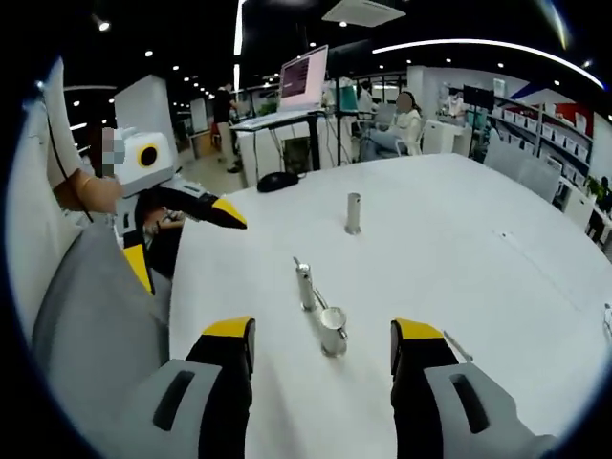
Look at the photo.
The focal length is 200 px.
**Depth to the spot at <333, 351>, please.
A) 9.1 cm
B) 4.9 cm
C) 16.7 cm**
C)

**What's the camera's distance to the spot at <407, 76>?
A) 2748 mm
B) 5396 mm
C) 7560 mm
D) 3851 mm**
D)

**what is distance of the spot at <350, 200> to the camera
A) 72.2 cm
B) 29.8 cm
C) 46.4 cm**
B)

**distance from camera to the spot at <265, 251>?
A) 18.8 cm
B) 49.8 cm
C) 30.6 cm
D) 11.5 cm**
C)

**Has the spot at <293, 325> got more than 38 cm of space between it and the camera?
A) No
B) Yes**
A)

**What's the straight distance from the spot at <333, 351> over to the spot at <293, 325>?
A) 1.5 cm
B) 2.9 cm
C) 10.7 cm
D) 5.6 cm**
D)

